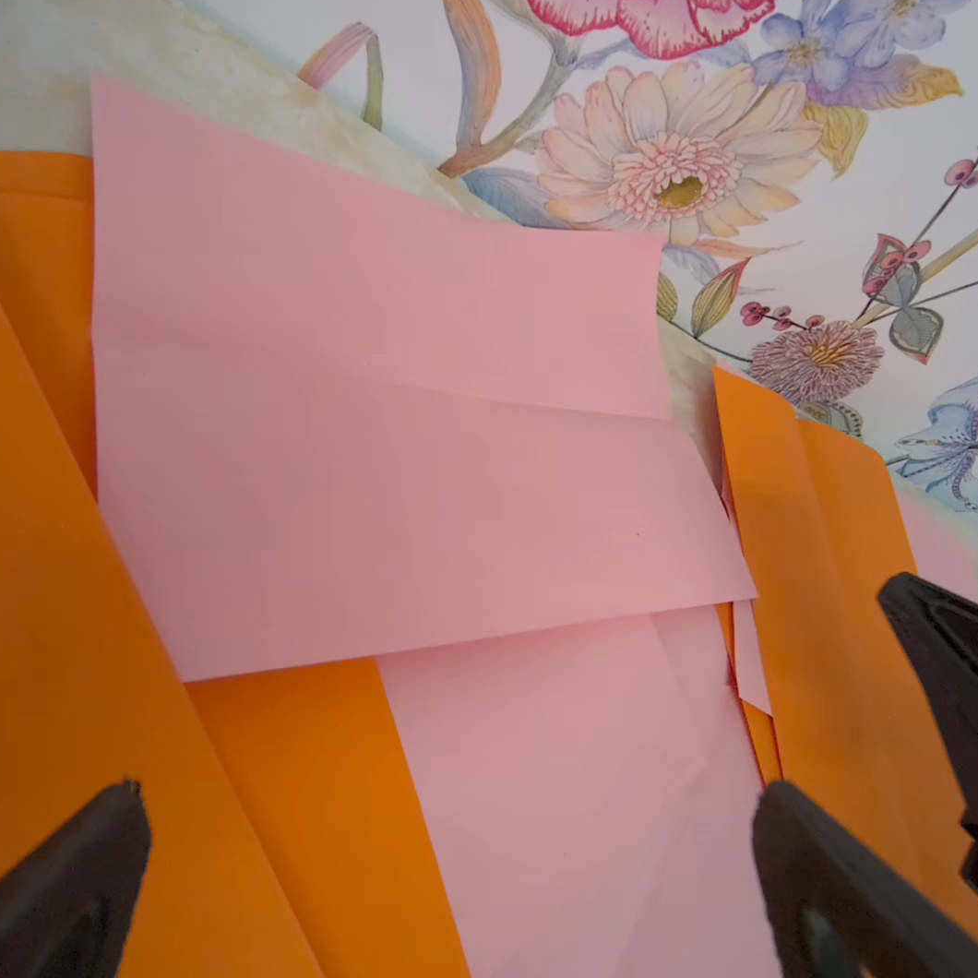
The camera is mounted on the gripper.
<question>What is the Euclidean distance from the gripper fingertips to the pink sheet at pixel (574, 734) in mm? Reply in plain English.</question>
<answer>About 153 millimeters straight-line.</answer>
